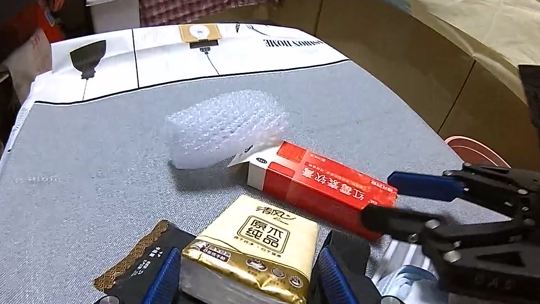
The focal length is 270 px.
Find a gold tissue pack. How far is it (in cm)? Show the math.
Position in the image: (249, 264)
Edges: (197, 237), (309, 282)
Apparent span = √((309 − 197)² + (282 − 237)²) = 121 px
Physical span ≈ 5.2 cm
Depth = focal length × physical span / apparent span = 270 × 5.2 / 121 = 11.6 cm
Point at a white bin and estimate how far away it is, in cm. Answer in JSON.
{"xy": [114, 5], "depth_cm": 66.6}
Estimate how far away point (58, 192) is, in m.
0.170
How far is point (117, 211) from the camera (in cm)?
17.0
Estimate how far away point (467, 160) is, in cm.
37.3
